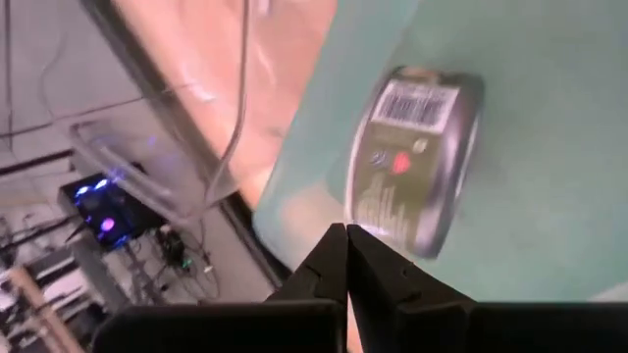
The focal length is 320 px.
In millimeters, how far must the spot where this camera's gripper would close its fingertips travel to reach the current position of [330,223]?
147

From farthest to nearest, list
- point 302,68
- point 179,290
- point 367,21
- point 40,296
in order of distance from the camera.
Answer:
1. point 179,290
2. point 40,296
3. point 302,68
4. point 367,21

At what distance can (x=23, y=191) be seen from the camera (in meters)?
2.975

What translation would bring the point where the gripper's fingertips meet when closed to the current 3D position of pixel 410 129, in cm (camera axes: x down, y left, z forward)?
(-3.9, -2.7, 1.5)

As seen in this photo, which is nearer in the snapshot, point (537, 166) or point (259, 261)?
point (537, 166)

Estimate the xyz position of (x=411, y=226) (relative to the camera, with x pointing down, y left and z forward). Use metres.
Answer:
(0.019, -0.037, 0.124)

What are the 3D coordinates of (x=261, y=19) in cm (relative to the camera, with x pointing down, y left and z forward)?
(-11.0, 3.8, 21.6)

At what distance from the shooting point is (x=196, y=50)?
0.864 ft

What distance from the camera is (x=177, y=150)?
11.97 inches

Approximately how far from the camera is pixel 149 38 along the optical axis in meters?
0.292

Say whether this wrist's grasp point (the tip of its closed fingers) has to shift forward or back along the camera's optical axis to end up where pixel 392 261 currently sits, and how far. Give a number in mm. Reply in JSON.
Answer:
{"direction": "back", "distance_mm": 33}

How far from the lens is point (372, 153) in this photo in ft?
0.429

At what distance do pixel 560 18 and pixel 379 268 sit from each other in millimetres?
139

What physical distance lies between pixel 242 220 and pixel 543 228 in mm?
239

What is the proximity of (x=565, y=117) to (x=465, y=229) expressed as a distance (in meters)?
0.081

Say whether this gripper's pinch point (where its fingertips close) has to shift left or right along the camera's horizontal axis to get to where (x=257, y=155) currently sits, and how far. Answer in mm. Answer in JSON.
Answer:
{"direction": "left", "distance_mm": 60}

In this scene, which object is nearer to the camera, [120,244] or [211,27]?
[211,27]

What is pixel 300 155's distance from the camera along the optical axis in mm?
244

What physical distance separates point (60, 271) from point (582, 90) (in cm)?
270.4

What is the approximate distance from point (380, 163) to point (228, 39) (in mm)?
176

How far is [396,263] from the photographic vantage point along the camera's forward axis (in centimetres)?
7.6

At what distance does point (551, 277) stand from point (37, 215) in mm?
3856

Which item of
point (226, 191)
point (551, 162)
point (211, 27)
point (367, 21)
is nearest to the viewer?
point (551, 162)

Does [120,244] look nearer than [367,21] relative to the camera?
No

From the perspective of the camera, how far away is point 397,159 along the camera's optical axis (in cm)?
12.4

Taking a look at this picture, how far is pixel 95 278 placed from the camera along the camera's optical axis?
2070 mm

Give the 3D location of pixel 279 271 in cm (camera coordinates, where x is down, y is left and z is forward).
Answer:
(9.0, 3.7, 31.2)
